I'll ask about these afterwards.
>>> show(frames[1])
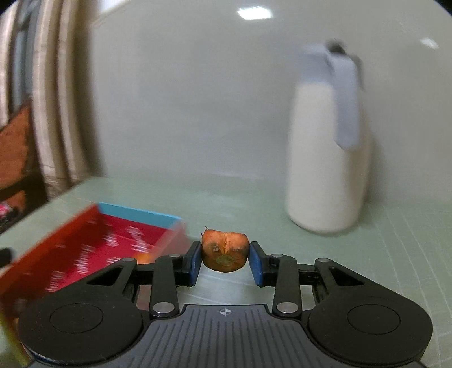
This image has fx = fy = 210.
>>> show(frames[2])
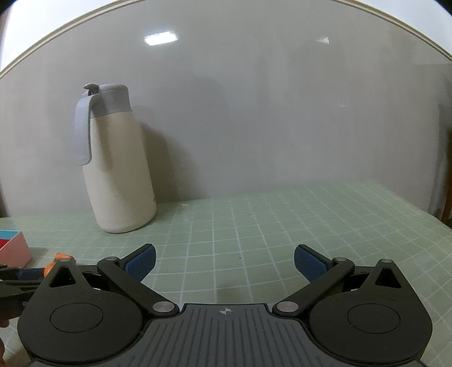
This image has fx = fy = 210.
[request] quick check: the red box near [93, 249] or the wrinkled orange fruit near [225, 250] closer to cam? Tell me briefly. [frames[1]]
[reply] Going with the wrinkled orange fruit.
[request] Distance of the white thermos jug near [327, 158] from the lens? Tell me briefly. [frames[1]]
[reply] Its depth is about 24.0 cm.
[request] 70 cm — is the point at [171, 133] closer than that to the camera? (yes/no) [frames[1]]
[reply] Yes.
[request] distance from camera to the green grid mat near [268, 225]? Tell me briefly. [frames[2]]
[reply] The camera is 33.5 cm from the green grid mat near [268, 225].
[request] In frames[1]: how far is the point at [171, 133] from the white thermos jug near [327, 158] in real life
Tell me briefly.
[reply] I get 37.4 cm.
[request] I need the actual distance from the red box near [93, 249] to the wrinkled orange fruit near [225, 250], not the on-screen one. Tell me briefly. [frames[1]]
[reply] Around 26.0 cm, point to point.
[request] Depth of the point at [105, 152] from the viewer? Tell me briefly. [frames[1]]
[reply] About 60.1 cm.
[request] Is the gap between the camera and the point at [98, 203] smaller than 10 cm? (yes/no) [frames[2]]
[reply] No.
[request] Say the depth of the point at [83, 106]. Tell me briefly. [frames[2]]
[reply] Approximately 24.3 cm.
